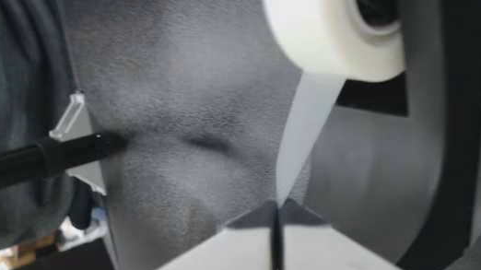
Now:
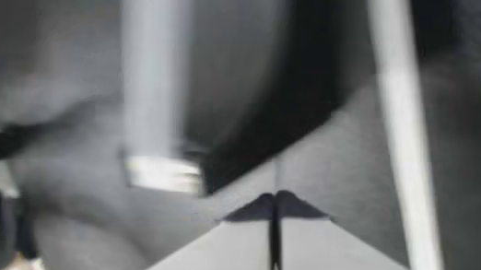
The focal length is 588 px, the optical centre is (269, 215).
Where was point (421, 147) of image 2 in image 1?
out of view
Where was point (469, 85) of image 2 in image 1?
out of view
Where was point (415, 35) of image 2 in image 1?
out of view
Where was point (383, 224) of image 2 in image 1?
out of view
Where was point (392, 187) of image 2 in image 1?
out of view
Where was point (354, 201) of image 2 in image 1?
out of view
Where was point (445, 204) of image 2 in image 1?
out of view
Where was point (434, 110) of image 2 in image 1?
out of view
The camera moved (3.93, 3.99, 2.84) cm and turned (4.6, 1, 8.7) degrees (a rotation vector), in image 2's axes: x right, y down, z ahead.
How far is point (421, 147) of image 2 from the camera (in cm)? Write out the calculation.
In image 1: out of view, so can't triangulate
Depth ≈ 16.7 cm
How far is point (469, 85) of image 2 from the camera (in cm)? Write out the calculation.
In image 1: out of view, so can't triangulate
Depth ≈ 14.9 cm
